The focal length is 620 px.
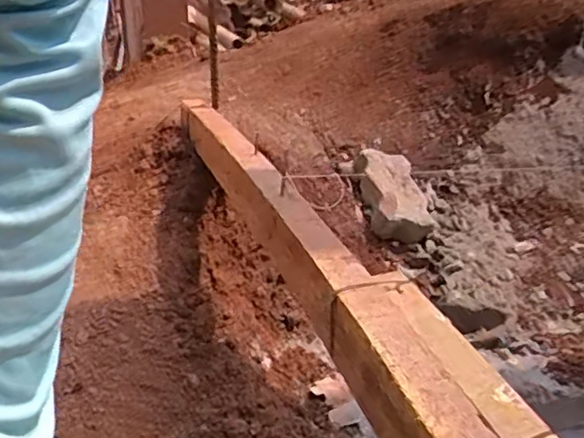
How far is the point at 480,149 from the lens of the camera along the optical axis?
1.381 metres

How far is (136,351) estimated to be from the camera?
683 millimetres

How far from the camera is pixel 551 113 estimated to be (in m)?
1.368

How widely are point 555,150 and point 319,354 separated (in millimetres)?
720

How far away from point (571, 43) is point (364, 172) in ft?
1.906

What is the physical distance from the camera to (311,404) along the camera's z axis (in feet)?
2.912

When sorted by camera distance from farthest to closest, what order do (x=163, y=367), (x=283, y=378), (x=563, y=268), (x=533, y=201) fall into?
(x=533, y=201)
(x=563, y=268)
(x=283, y=378)
(x=163, y=367)

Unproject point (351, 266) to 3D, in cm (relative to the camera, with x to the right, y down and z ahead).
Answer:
(4.9, 3.9, 50.8)

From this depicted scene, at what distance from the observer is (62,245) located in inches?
10.01

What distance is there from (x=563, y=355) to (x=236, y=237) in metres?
0.562

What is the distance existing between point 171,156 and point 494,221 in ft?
2.295

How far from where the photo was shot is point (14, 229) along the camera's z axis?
23.5 centimetres

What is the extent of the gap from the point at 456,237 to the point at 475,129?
35.5 cm

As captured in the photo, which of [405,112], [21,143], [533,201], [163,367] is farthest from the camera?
[405,112]

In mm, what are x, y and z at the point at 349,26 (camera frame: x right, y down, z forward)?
(180, -601, 1928)

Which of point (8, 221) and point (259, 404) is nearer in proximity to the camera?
point (8, 221)

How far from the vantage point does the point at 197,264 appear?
2.768ft

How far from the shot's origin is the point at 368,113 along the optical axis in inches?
61.66

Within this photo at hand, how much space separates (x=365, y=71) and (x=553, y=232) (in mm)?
733

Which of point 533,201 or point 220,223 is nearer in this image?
point 220,223

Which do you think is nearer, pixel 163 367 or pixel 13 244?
pixel 13 244

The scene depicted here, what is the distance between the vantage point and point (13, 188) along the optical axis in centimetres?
23.0

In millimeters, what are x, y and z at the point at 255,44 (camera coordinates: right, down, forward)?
(-119, -568, 2006)
